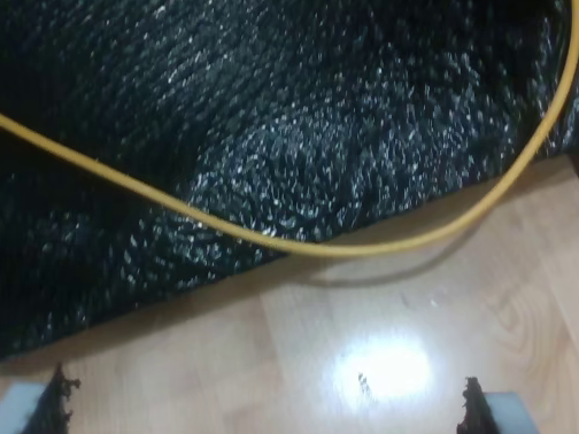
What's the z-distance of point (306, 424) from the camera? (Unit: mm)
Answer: about 415 millimeters
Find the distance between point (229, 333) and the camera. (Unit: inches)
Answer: about 17.0 inches
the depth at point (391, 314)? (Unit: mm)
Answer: about 426 millimeters
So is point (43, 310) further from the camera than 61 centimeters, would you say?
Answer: no
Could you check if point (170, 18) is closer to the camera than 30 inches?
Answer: yes
